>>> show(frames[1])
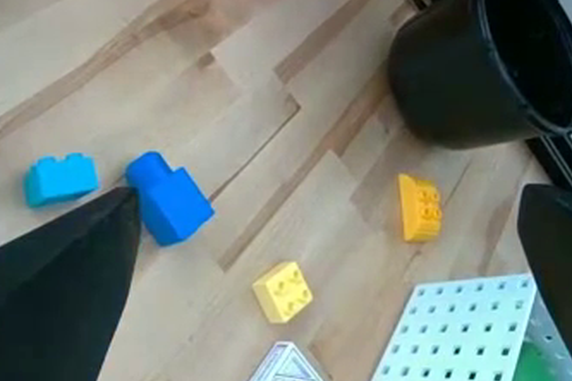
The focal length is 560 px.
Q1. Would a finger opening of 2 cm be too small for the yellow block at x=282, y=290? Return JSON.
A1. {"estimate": true}

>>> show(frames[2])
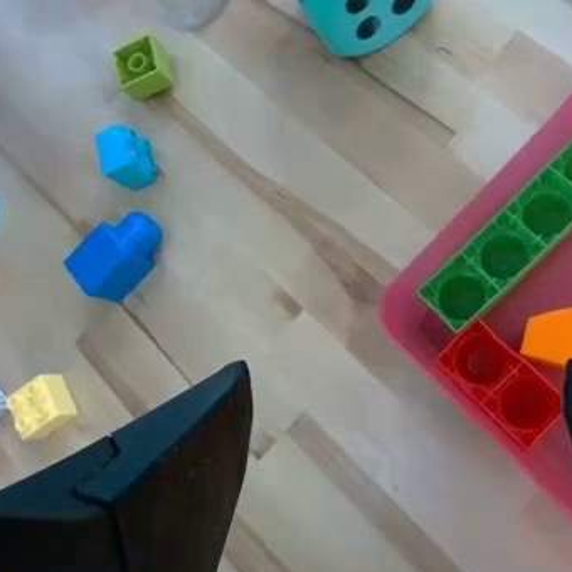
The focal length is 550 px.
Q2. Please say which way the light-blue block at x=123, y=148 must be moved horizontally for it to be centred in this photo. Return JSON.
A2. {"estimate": "right"}

